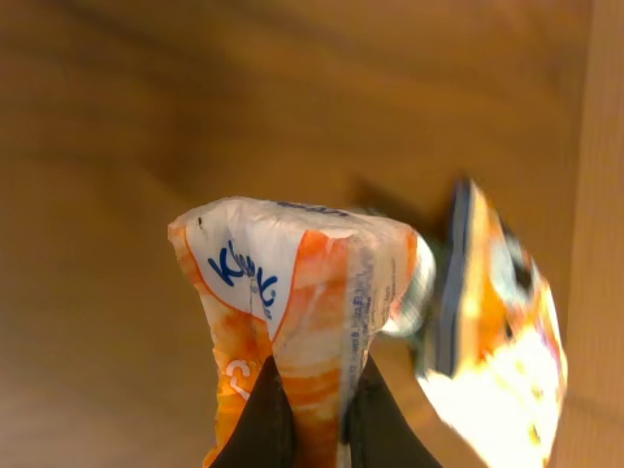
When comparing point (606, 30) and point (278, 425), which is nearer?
point (278, 425)

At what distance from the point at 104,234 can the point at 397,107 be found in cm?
17.3

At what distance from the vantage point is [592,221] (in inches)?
17.14

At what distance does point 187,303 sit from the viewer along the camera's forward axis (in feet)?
0.605

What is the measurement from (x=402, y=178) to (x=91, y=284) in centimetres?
17.8

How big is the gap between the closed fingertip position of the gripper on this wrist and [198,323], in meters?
0.106

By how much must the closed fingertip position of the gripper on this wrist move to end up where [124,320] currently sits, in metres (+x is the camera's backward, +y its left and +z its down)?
(-0.074, 0.074, 0.001)

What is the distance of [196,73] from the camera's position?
0.571 ft

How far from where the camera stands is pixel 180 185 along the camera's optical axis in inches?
6.92

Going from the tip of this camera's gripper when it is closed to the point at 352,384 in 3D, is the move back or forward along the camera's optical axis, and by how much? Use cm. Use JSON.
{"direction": "back", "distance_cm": 2.1}

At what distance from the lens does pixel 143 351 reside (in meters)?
0.176

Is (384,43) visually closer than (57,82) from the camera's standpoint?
No

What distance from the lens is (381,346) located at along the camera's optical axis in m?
0.263

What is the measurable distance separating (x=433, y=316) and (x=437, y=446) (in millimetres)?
143

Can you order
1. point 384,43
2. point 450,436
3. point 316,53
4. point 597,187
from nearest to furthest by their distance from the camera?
point 316,53
point 384,43
point 450,436
point 597,187

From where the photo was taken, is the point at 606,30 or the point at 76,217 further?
the point at 606,30

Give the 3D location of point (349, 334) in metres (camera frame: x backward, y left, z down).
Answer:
(-0.072, -0.006, 0.017)

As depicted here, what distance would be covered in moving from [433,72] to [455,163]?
0.062 metres

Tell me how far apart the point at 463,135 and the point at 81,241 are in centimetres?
24.2

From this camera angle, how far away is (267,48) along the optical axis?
0.192 meters

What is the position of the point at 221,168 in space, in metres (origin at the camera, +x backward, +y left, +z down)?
(-0.186, 0.040, -0.029)

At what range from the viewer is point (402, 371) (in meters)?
0.279

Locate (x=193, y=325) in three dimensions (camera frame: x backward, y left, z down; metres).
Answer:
(-0.187, 0.053, 0.041)

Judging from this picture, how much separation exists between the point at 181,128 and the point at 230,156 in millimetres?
25

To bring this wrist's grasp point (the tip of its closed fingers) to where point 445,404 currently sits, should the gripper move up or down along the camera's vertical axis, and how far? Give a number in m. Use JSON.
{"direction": "down", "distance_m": 0.085}

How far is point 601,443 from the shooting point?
51.0 centimetres

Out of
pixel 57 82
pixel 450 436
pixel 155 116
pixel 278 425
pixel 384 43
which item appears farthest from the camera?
pixel 450 436
